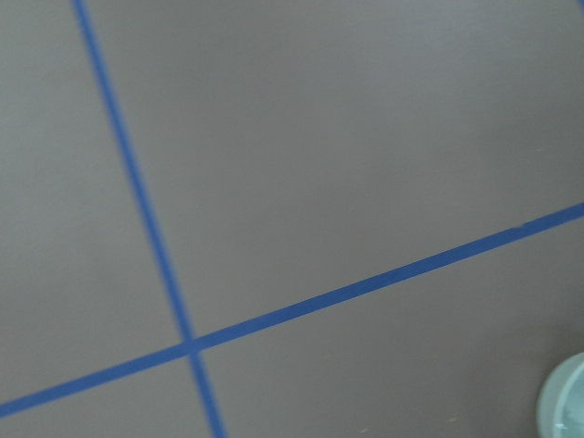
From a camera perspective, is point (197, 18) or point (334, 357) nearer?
point (334, 357)

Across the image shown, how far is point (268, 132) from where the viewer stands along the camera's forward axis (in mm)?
346

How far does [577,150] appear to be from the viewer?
13.12 inches

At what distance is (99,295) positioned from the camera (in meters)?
0.334

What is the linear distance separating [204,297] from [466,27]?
0.303 metres

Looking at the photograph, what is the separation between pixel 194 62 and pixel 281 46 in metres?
0.073

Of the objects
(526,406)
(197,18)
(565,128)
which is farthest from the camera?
(197,18)

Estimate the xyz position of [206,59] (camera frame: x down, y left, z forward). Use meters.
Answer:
(-0.132, 0.071, 0.357)

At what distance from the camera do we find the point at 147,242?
1.110ft

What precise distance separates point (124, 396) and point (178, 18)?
30.8cm

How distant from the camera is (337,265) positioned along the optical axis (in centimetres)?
32.9

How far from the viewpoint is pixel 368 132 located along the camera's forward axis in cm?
34.3

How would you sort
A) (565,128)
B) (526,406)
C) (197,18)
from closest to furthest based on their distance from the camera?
(526,406) → (565,128) → (197,18)

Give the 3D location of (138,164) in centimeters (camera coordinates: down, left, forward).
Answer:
(-4.4, 12.4, 34.8)

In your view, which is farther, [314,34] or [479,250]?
[314,34]

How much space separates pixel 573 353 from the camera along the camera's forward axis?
0.312 meters

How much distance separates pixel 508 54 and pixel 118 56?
0.321 metres

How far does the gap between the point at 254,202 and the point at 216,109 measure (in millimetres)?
83

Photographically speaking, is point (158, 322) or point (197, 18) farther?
point (197, 18)

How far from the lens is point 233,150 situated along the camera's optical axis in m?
0.346

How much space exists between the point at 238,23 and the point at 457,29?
18.1 cm

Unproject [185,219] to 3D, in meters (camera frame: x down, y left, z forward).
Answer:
(0.000, 0.084, 0.340)

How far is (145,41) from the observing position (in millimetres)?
362
